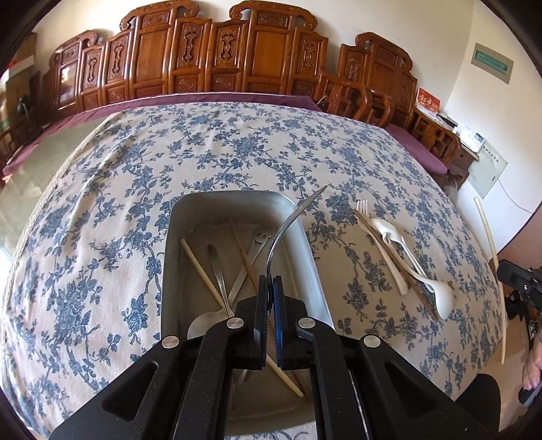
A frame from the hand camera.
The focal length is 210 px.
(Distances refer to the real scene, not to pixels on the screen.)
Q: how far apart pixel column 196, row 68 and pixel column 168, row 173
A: about 41.5 inches
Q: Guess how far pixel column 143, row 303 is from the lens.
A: about 6.7 inches
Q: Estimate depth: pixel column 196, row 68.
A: about 34.4 inches
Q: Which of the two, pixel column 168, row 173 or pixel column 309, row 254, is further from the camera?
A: pixel column 168, row 173
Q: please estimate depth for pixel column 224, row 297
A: about 7.3 inches
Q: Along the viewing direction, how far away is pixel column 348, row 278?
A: about 9.0 inches
